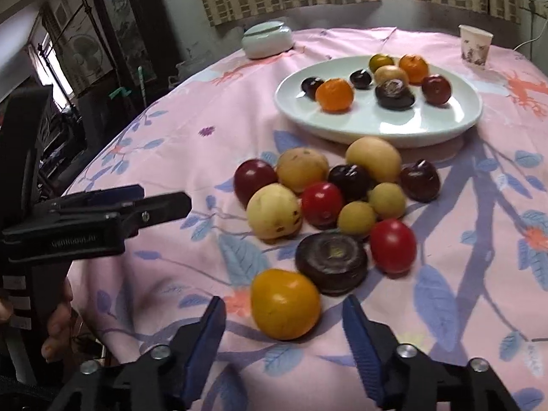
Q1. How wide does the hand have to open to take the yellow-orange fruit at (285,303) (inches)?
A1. 1.5

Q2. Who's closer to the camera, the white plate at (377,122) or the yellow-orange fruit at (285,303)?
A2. yellow-orange fruit

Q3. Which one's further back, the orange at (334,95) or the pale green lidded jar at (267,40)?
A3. pale green lidded jar

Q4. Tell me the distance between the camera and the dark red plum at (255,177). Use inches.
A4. 7.9

